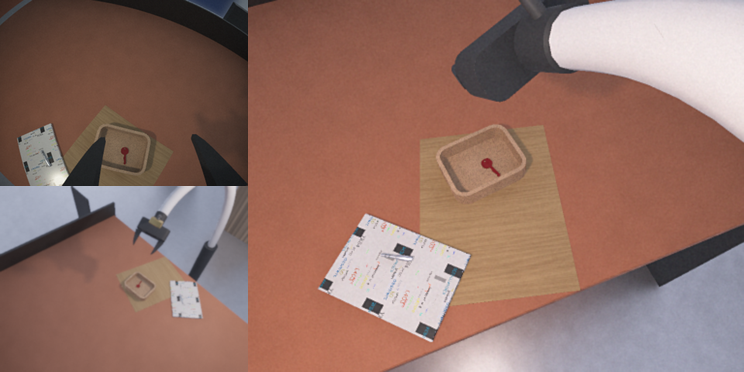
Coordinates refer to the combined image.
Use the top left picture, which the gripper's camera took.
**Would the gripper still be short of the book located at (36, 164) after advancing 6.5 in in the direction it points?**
no

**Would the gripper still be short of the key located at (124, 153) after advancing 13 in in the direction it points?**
no

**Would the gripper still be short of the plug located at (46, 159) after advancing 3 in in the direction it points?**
yes

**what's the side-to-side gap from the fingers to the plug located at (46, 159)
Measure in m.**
0.293 m left, roughly.

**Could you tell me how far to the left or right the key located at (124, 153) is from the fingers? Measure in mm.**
For the key located at (124, 153): 52 mm left.

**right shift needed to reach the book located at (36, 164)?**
no

